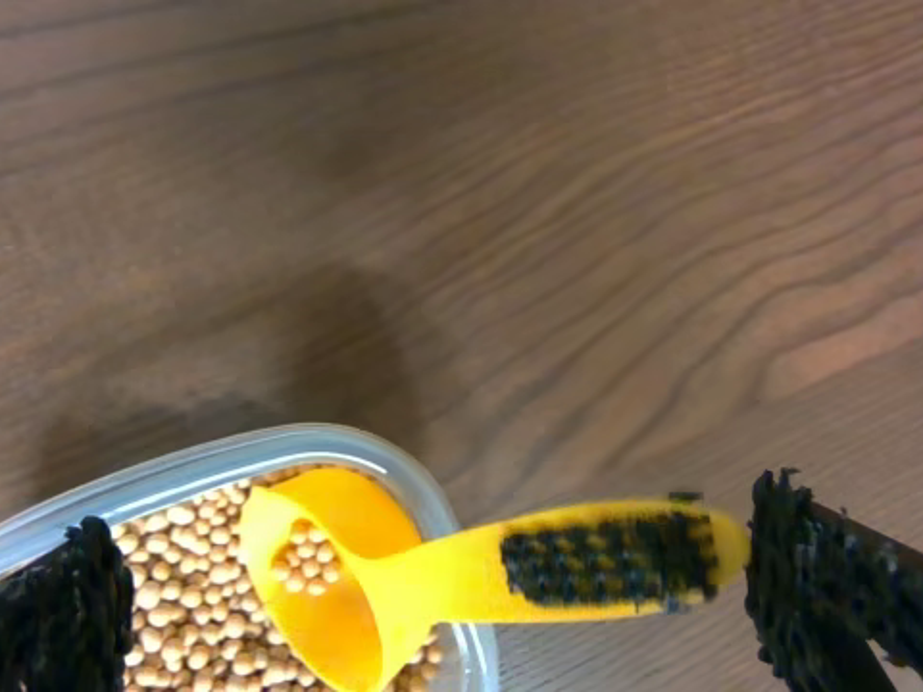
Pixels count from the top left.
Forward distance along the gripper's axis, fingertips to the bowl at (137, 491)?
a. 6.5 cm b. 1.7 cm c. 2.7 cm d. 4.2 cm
a.
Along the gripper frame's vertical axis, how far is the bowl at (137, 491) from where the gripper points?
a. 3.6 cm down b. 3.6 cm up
a.
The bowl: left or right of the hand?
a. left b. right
a.
